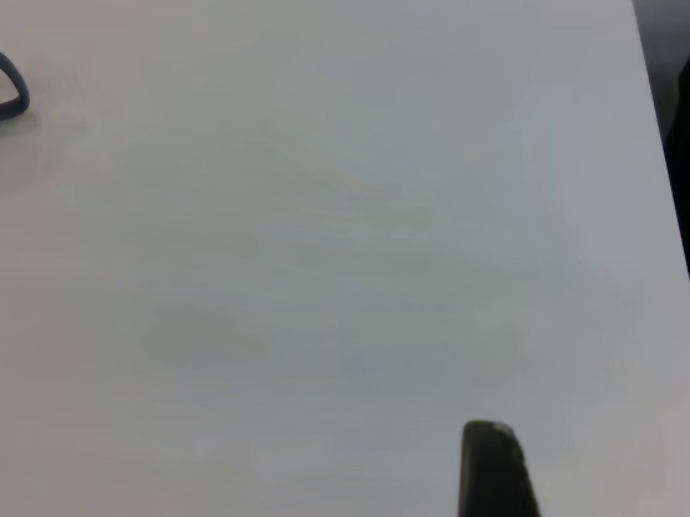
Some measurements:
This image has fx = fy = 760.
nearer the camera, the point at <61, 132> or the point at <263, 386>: the point at <263, 386>
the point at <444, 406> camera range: 474 mm
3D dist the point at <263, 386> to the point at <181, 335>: 64 mm
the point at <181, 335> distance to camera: 487 mm
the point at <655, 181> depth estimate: 577 mm
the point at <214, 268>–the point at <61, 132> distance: 164 mm
